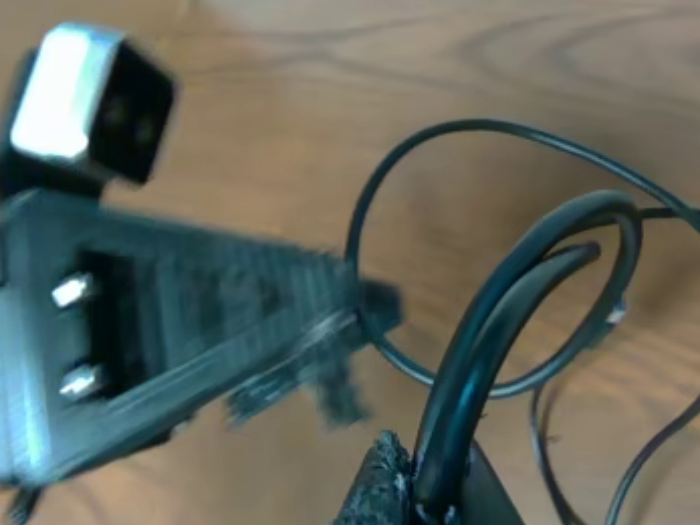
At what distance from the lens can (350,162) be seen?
22.75 inches

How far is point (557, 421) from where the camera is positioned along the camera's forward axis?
37.5 cm

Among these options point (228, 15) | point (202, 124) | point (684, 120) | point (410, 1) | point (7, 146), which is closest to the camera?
point (7, 146)

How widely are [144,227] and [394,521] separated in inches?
3.99

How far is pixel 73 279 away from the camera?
150 millimetres

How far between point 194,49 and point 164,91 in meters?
0.657

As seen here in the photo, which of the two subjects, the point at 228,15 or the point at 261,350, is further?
the point at 228,15

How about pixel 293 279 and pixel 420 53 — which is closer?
pixel 293 279

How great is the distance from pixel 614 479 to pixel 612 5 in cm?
34.8

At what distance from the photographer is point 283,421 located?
49.9 centimetres

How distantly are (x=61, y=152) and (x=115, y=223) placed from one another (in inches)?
2.45

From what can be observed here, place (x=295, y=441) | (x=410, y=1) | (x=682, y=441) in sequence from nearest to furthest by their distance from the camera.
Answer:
1. (x=682, y=441)
2. (x=295, y=441)
3. (x=410, y=1)

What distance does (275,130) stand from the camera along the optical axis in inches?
26.13

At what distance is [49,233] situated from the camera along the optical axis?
0.150 m

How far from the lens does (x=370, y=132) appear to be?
22.78 inches

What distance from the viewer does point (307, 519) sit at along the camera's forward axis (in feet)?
1.476

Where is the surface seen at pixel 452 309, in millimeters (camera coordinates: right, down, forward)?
(72, 33, 451)

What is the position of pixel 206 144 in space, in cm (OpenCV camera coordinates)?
(-15.4, -12.8, 72.5)

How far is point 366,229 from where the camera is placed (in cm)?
53.2

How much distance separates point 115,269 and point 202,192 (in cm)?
55.0

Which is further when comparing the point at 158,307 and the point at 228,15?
the point at 228,15

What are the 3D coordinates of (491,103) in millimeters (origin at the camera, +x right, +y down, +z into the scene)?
(112, -125, 510)

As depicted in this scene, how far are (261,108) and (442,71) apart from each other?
219 mm
